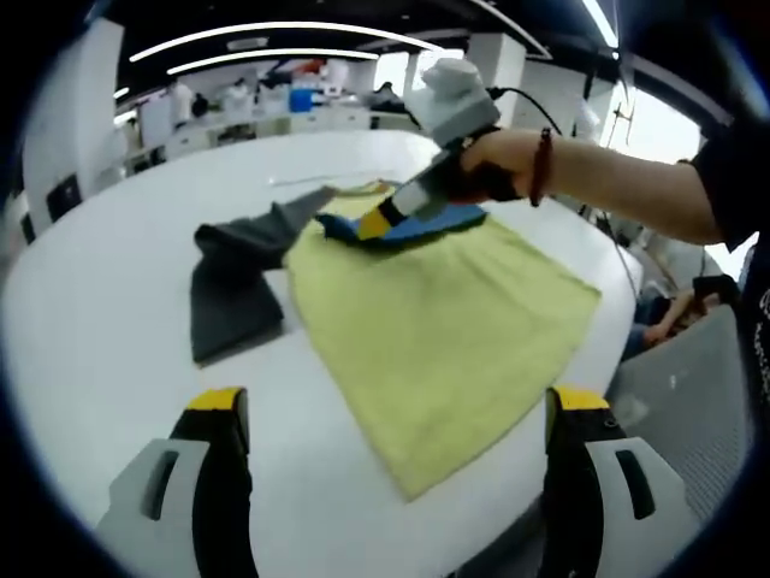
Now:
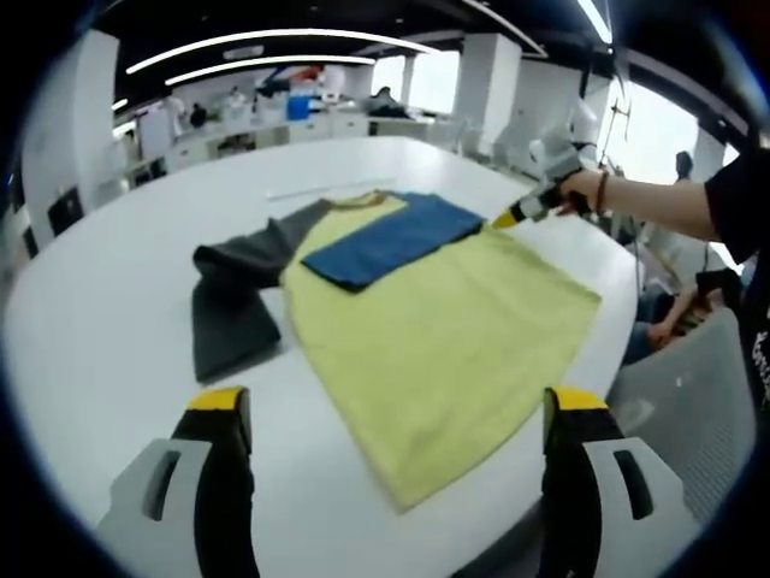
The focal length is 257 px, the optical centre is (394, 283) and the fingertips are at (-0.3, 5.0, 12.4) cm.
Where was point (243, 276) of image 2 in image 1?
[246, 257]
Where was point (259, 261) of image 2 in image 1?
[263, 243]
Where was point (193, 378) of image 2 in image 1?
[189, 359]
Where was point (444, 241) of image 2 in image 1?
[447, 230]
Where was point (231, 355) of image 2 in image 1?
[231, 336]
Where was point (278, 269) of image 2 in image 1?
[281, 251]
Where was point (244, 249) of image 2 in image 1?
[248, 231]
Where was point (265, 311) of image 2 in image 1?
[268, 291]
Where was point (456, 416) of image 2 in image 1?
[458, 404]
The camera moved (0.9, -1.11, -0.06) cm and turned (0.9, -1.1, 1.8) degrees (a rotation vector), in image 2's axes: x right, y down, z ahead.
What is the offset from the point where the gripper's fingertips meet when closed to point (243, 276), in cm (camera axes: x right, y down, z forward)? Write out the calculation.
In image 1: (246, 257)
Lens distortion: too large to triangulate
Depth ≈ 23.2 cm
Right of the camera ≈ -15.6 cm
Down from the camera ≈ -0.8 cm
From the fingertips = (right, down, depth) - fingertips = (-15.6, -0.8, 23.2) - (-0.3, 5.0, 12.4) = (-15.3, -5.8, 10.8) cm
Between the fingers? no
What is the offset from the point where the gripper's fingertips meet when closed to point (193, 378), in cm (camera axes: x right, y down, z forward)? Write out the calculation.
In image 1: (189, 359)
Lens distortion: too large to triangulate
Depth ≈ 15.7 cm
Right of the camera ≈ -17.3 cm
Down from the camera ≈ 8.1 cm
From the fingertips = (right, down, depth) - fingertips = (-17.3, 8.1, 15.7) - (-0.3, 5.0, 12.4) = (-17.0, 3.1, 3.3) cm
Between the fingers? no
